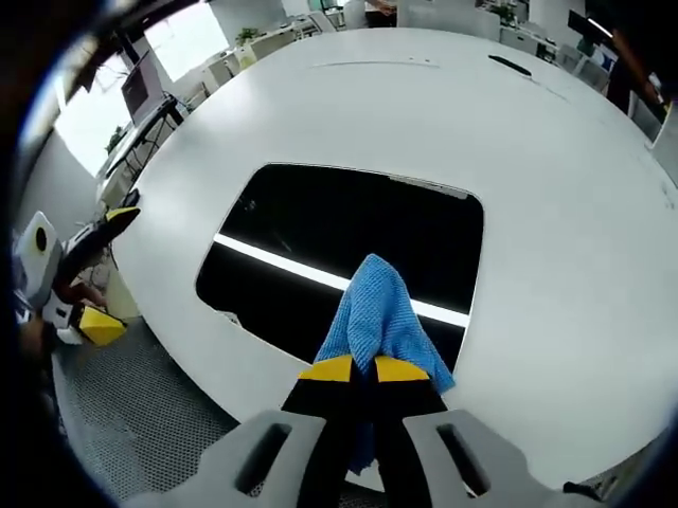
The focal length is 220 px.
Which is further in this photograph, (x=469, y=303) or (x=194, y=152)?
(x=194, y=152)

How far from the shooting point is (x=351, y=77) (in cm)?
29.1

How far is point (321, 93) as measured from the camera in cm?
27.9

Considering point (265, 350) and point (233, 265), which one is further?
point (233, 265)

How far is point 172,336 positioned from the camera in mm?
168

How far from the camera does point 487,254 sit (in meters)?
0.143

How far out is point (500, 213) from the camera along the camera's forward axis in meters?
0.154

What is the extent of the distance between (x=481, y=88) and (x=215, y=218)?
0.434 metres

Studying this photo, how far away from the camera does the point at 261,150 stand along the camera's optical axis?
242mm

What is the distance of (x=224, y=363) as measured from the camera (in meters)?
0.149

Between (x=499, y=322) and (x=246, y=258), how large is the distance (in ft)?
0.670

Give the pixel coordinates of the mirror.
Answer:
[318, 238]

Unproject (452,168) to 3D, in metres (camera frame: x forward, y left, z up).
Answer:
(0.178, -0.094, 0.080)

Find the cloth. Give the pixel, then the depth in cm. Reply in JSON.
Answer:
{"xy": [376, 318], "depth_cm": 10.2}

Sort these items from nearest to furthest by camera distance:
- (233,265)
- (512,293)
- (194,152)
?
1. (512,293)
2. (233,265)
3. (194,152)

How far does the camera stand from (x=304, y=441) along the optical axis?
0.148 feet

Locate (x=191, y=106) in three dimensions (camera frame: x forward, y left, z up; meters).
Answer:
(2.282, 2.564, 2.421)

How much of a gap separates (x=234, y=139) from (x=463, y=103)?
0.338 m

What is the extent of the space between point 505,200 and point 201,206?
329 mm
